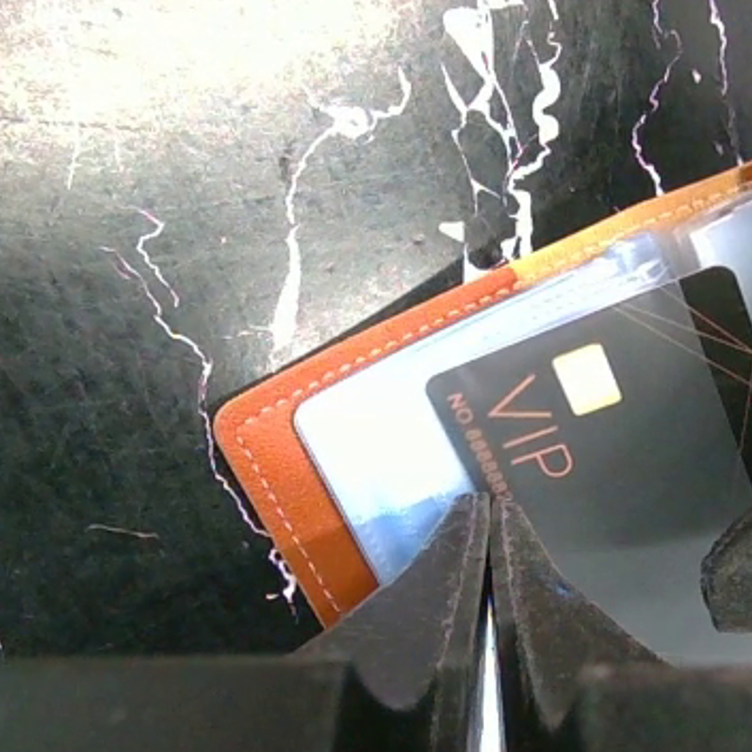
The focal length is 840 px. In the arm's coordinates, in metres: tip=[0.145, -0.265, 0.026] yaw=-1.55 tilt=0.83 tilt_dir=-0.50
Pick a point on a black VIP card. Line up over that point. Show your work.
Black VIP card: at (612, 446)
Spot straight below the gripper: (458, 505)
Offset right in the picture ≈ 0.021 m
Offset up in the picture ≈ 0.013 m
Picture right, in the arm's axes = (cos(yaw), sin(yaw)) = (cos(-1.55), sin(-1.55)) = (0.021, -1.000)
Picture up, in the arm's axes = (-sin(yaw), cos(yaw)) = (1.000, 0.021)
Move = offset right × picture right + offset up × picture up = 0.021 × (0.021, -1.000) + 0.013 × (1.000, 0.021) = (0.013, -0.021) m
New position = tip + move = (0.145, -0.265) + (0.013, -0.021) = (0.158, -0.286) m
Distance to move = √(0.013² + (-0.021)²) = 0.025 m
Lined up to begin with (within 0.02 m)? 0.025 ≥ 0.02, so no
